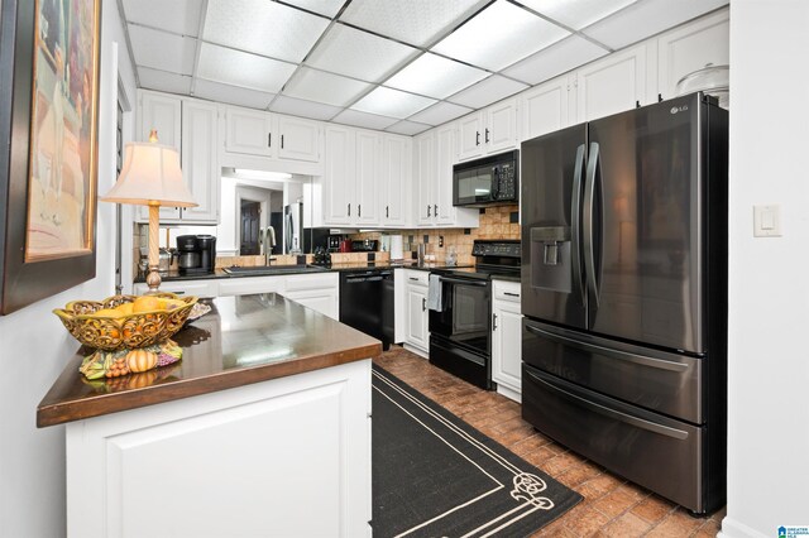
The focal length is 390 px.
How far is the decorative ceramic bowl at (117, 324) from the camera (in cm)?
81.2
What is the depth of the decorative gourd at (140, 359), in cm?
82.0
